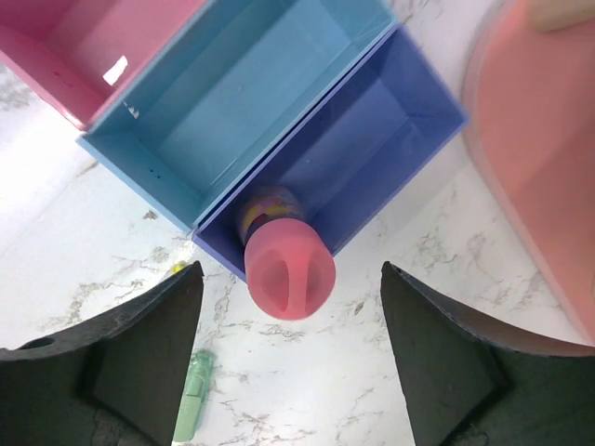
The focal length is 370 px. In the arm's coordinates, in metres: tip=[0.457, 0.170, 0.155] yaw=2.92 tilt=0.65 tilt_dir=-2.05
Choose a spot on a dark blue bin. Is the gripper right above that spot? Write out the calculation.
Dark blue bin: pixel (385, 120)
Spot straight below the gripper: (288, 269)
Gap right in the image ≈ 0.101 m
Gap up in the image ≈ 0.067 m
Image right, in the arm's axes = (cos(yaw), sin(yaw)) = (cos(2.92), sin(2.92)) = (-0.976, 0.220)
Image up, in the arm's axes = (-sin(yaw), cos(yaw)) = (-0.220, -0.976)
Move = gap right × image right + gap up × image up = 0.101 × (-0.976, 0.220) + 0.067 × (-0.220, -0.976) = (-0.113, -0.043) m
New position = tip + move = (0.457, 0.170) + (-0.113, -0.043) = (0.344, 0.127) m
Length of the move = √((-0.113)² + (-0.043)²) = 0.121 m
Lined up (within 0.02 m)? 0.121 ≥ 0.02, so no
